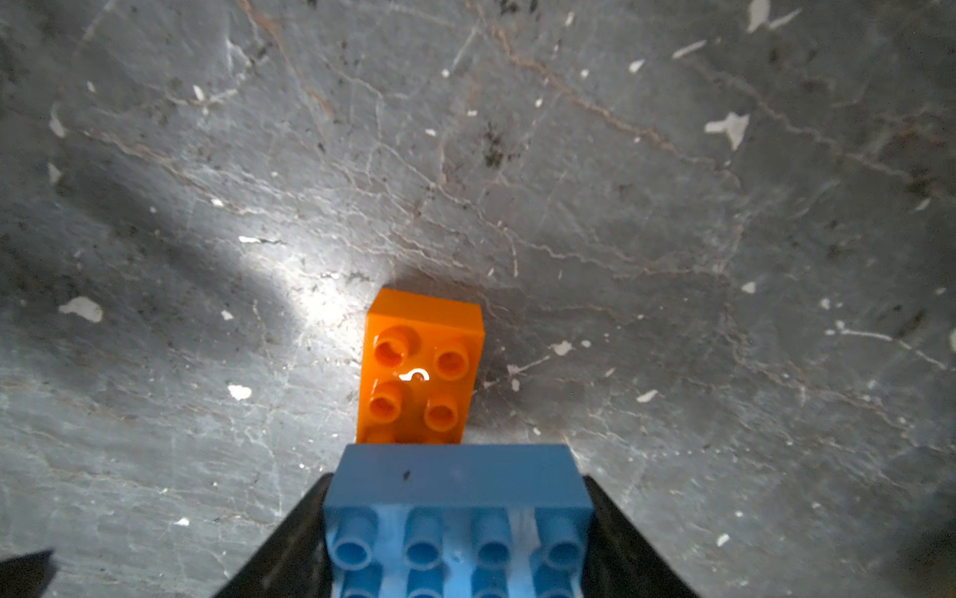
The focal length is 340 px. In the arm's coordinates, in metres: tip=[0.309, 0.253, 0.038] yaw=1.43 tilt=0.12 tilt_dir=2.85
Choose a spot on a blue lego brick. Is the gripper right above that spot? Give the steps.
Blue lego brick: at (457, 513)
Going straight down, the gripper lands at: (464, 491)
Gap right in the image ≈ -0.003 m
Gap up in the image ≈ 0.013 m, after correcting for the viewing angle (in raw pixels, the point is below the landing spot)
Image right, in the arm's axes = (cos(yaw), sin(yaw)) = (cos(1.43), sin(1.43)) = (0.140, 0.990)
Image up, in the arm's axes = (-sin(yaw), cos(yaw)) = (-0.990, 0.140)
Move = gap right × image right + gap up × image up = -0.003 × (0.140, 0.990) + 0.013 × (-0.990, 0.140) = (-0.013, -0.001) m
Goal = tip + move = (0.309, 0.253) + (-0.013, -0.001) = (0.296, 0.252) m
Distance to move = √((-0.013)² + (-0.001)²) = 0.013 m
Lined up (within 0.02 m)? 0.013 < 0.02, so yes
